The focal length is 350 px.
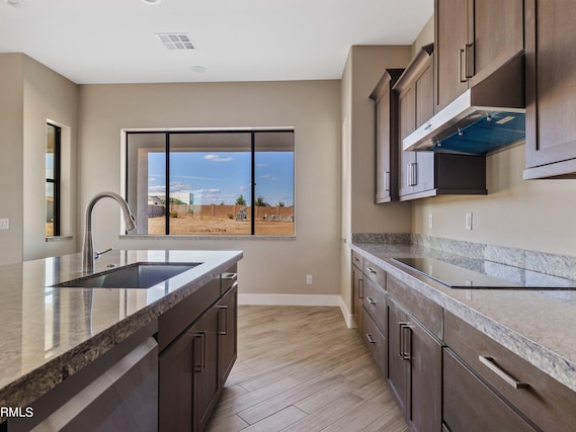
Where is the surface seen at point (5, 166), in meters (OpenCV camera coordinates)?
(-3.02, -0.53, 3.68)

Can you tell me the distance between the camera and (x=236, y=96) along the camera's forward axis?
4.48 meters

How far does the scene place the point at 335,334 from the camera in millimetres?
3339

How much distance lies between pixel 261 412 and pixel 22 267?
1.47 metres

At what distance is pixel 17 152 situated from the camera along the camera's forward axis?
3.67 m

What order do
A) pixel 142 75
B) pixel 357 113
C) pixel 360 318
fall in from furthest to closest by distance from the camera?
pixel 142 75
pixel 357 113
pixel 360 318

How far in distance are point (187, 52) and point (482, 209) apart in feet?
10.6

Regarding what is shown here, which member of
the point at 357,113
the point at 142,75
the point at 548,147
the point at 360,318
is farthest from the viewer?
the point at 142,75

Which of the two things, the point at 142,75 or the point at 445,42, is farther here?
the point at 142,75

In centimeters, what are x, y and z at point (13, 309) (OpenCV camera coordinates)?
(-68, 23, 85)

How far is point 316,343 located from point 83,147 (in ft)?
12.7

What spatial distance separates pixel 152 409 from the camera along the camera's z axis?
100cm

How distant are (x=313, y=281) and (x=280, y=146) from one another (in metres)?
1.84

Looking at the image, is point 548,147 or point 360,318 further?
point 360,318

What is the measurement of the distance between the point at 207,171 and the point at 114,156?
3.94ft

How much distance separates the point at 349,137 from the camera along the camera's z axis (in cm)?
362

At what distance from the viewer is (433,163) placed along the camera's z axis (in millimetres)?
2333

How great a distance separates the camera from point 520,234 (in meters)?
1.86

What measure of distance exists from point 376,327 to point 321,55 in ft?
9.40

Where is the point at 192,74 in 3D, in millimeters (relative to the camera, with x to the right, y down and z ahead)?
(-1169, -1740, 4250)

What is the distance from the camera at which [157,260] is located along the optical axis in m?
1.91

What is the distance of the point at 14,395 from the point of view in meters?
0.48

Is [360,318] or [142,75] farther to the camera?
[142,75]
